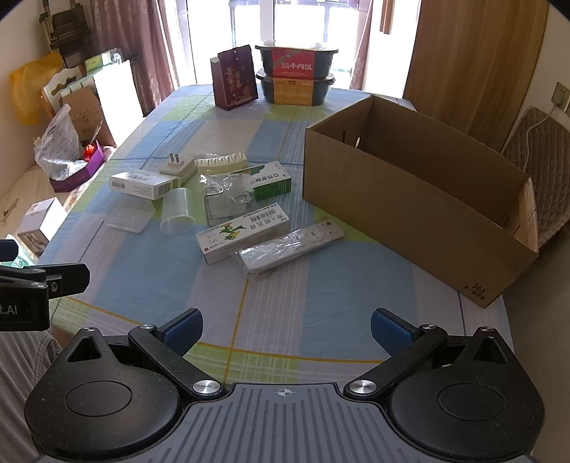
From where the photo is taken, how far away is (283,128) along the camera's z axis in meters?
0.56

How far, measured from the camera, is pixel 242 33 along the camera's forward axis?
1382 mm

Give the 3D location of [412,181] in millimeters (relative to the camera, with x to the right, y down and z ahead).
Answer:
(148, -76, 276)

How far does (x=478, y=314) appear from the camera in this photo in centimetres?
29.4

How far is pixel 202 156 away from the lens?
1.646 ft

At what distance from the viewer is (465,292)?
0.31m

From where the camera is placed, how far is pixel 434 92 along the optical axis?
0.68 metres

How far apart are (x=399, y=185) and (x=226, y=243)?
0.23 m

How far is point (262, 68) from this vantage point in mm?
576

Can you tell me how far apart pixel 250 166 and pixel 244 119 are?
0.20 meters

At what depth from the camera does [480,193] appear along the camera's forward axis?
389mm

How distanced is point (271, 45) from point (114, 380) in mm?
689

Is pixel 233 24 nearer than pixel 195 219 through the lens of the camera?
No

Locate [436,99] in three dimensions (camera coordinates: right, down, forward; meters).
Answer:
(0.520, -0.503, 0.696)

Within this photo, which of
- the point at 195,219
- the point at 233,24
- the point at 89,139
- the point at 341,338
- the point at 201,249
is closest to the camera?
the point at 341,338

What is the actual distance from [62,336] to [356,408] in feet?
1.35

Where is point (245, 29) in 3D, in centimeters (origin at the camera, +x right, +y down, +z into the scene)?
(-26.0, -148.7, 135.8)

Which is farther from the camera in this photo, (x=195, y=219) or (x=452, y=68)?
(x=452, y=68)

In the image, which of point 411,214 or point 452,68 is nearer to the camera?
point 411,214

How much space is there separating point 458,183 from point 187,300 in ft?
1.63

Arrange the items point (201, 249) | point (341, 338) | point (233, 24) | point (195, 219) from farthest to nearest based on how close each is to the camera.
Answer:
point (233, 24)
point (195, 219)
point (201, 249)
point (341, 338)

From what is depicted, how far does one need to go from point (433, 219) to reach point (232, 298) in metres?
0.26

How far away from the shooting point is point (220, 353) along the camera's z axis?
275 mm
